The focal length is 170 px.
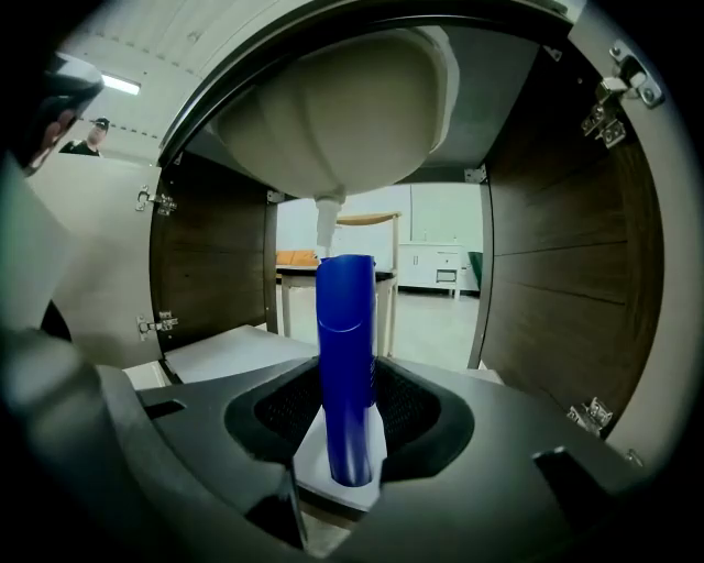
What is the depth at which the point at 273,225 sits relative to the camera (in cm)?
60.0

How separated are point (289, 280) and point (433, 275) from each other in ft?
6.99

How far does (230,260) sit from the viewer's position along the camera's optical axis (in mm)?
444

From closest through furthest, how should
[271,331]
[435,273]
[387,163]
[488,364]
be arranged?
[387,163], [488,364], [271,331], [435,273]

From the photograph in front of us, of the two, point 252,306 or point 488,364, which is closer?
point 488,364

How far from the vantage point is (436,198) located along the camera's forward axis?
2.53 meters

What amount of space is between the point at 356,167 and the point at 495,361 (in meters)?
0.49

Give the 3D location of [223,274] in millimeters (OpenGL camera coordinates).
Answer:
(-386, 14, -426)

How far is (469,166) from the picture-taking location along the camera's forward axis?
35.6 centimetres

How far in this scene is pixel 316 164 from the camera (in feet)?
0.79

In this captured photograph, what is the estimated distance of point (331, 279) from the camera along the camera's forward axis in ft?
0.28

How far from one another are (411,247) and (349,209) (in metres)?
1.56

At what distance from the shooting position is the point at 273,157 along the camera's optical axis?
0.24 m

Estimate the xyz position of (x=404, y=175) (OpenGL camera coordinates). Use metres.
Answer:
(0.107, 0.213, -0.299)

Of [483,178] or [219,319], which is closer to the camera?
[483,178]

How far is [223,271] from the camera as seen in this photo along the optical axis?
42.6cm

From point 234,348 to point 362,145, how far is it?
513 mm

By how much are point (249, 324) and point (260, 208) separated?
421 millimetres

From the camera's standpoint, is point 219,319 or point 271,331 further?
point 271,331

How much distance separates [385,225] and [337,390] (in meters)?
3.05

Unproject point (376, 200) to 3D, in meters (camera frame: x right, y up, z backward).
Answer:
(0.459, 1.465, -2.901)

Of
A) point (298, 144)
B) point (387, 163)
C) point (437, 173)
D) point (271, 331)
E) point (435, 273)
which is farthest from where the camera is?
point (435, 273)

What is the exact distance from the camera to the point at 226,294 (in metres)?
0.43
